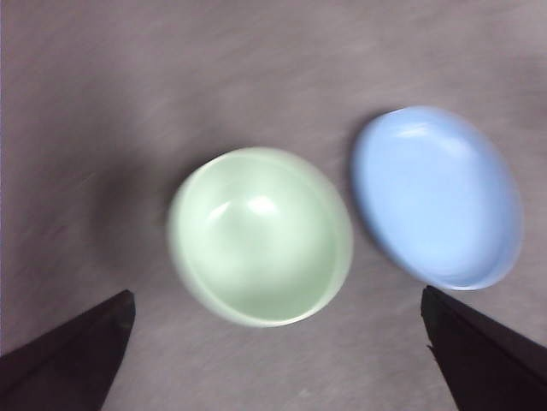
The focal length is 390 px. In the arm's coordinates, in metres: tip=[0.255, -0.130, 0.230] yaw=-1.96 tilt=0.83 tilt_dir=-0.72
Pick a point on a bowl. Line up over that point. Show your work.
Bowl: at (261, 235)
Spot straight below the gripper: (193, 345)
Offset right in the image ~ 0.050 m
Offset up in the image ~ 0.091 m
Image right, in the arm's axes = (cos(yaw), sin(yaw)) = (cos(-1.96), sin(-1.96)) = (-0.379, -0.925)
Image up, in the arm's axes = (-sin(yaw), cos(yaw)) = (0.925, -0.379)
Move = offset right * image right + offset up * image up = 0.050 * (-0.379, -0.925) + 0.091 * (0.925, -0.379) = (0.065, -0.081) m
Target = tip + move = (0.255, -0.130) + (0.065, -0.081) = (0.320, -0.211) m
Distance to move = sqrt(0.065**2 + (-0.081)**2) = 0.104 m
Lined up to begin with (within 0.02 m)? 0.104 >= 0.02, so no
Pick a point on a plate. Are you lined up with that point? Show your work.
Plate: at (438, 198)
Spot straight below the gripper: (193, 345)
Offset right in the image ~ 0.245 m
Offset up in the image ~ 0.153 m
Image right, in the arm's axes = (cos(yaw), sin(yaw)) = (cos(-1.96), sin(-1.96)) = (-0.379, -0.925)
Image up, in the arm's axes = (-sin(yaw), cos(yaw)) = (0.925, -0.379)
Move = offset right * image right + offset up * image up = 0.245 * (-0.379, -0.925) + 0.153 * (0.925, -0.379) = (0.049, -0.285) m
Target = tip + move = (0.255, -0.130) + (0.049, -0.285) = (0.304, -0.415) m
Distance to move = sqrt(0.049**2 + (-0.285)**2) = 0.289 m
Lined up (within 0.02 m)? 0.289 >= 0.02, so no
